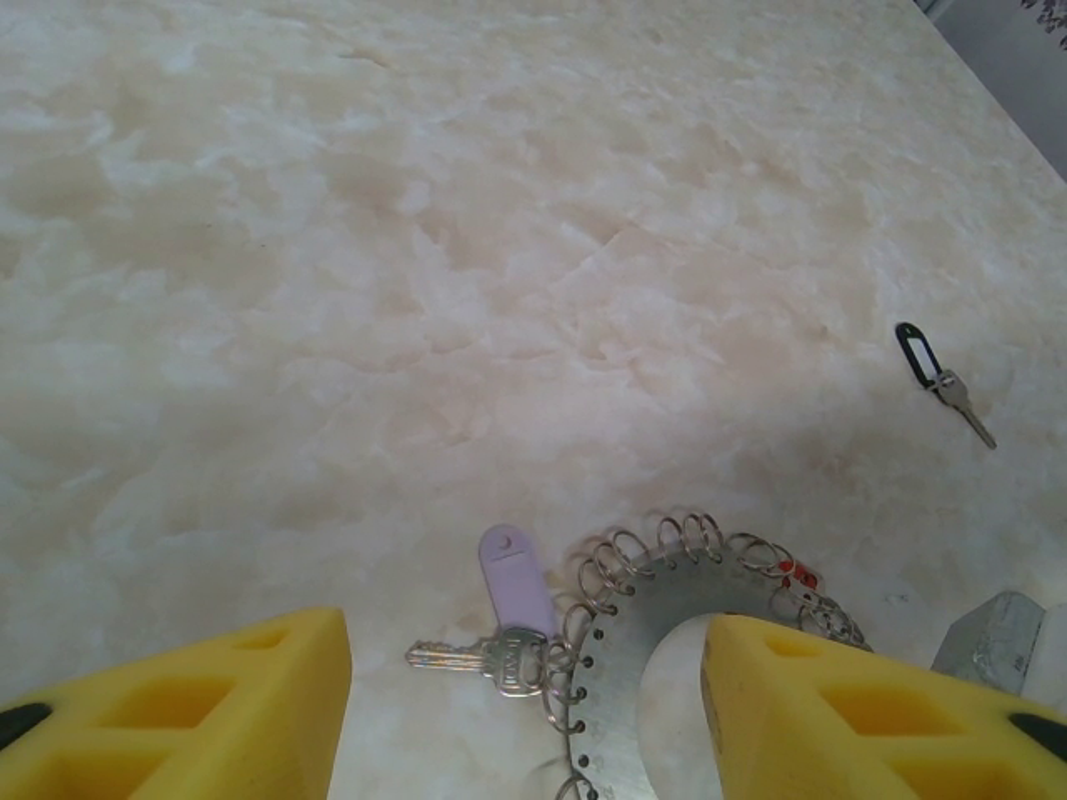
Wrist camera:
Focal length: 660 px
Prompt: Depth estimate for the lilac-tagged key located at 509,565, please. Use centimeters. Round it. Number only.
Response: 26

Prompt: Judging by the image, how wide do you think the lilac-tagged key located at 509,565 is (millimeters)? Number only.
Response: 22

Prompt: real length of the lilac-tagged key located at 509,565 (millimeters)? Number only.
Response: 42

